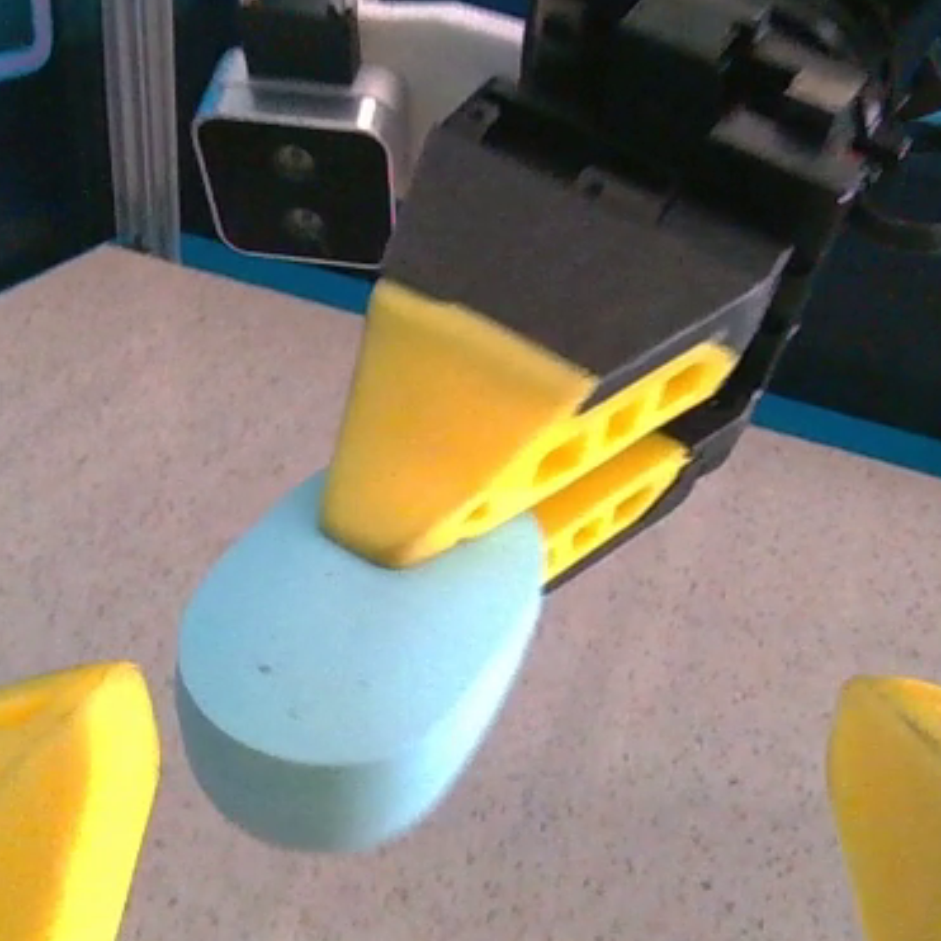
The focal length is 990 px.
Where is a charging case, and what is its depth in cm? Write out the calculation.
Position in the image: (358, 701)
Edges: (179, 640), (506, 699)
Size in the image = sqrt((506 - 179)**2 + (699 - 640)**2) = 332 px
True size ~ 4.2 cm
Distance from the camera = focal length * true size / size in the image = 990 * 4.2 / 332 = 12.5 cm
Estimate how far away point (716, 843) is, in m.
0.37
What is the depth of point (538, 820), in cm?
37.1
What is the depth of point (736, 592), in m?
0.50
